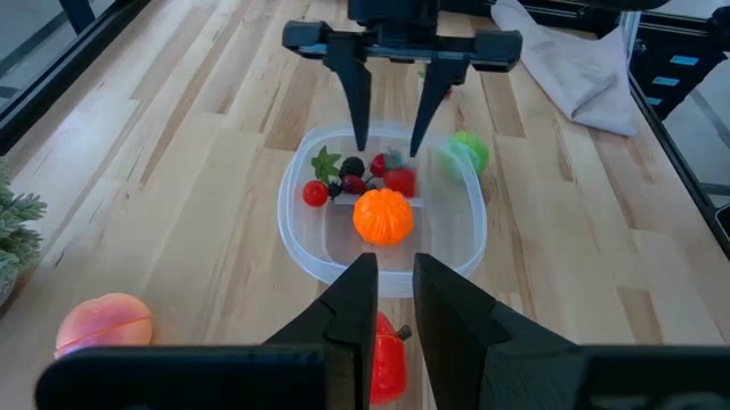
Is the gap between the fingertips and the orange fruit at <382, 216> smaller than 50 cm? Yes or no?
yes
